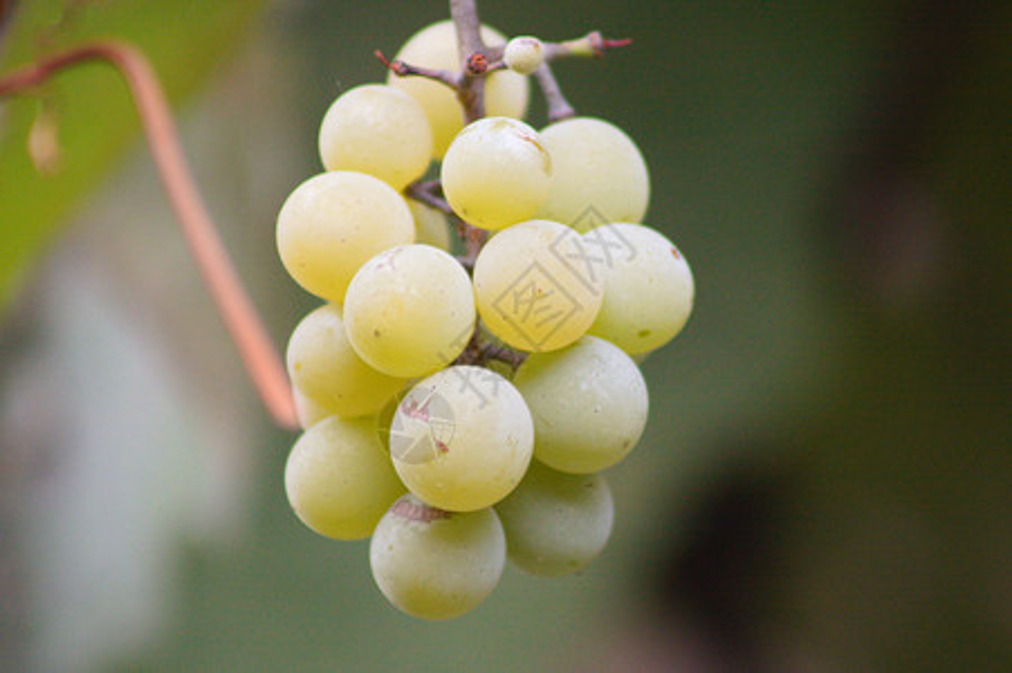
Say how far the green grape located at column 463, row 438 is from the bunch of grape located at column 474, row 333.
20 millimetres
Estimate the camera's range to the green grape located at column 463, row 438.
128 millimetres
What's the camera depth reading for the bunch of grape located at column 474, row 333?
144 millimetres
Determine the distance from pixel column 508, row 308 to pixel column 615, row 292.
18 millimetres
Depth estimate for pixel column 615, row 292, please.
147 millimetres
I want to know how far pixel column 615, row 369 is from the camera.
140 millimetres
